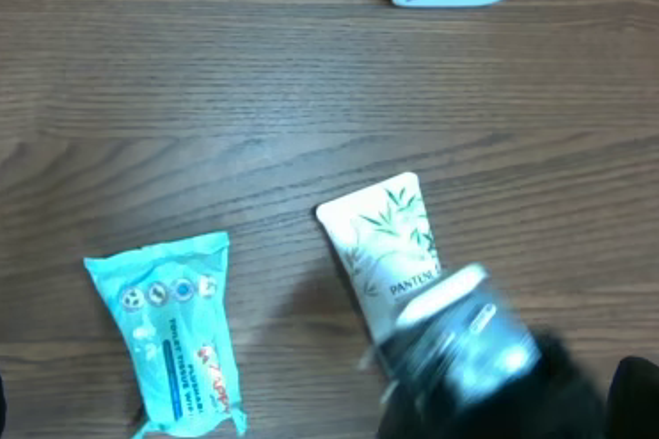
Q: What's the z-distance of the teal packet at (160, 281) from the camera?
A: Its depth is about 0.349 m.
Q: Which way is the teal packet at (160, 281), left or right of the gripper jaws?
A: I'm going with left.
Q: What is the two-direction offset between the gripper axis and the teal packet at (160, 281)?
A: Move 0.082 m to the left and 0.134 m down.
